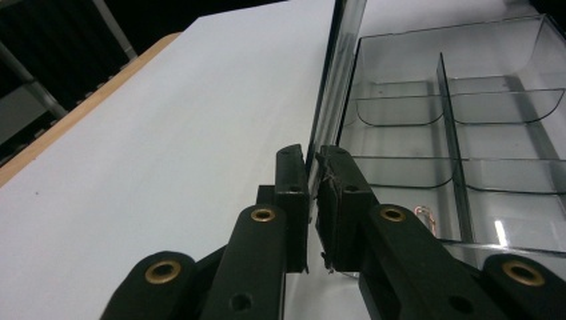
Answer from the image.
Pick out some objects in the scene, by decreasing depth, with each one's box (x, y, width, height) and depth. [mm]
- clear plastic organizer box: [339, 16, 227, 263], 198 mm
- copper paper clip: [414, 205, 23, 31], 160 mm

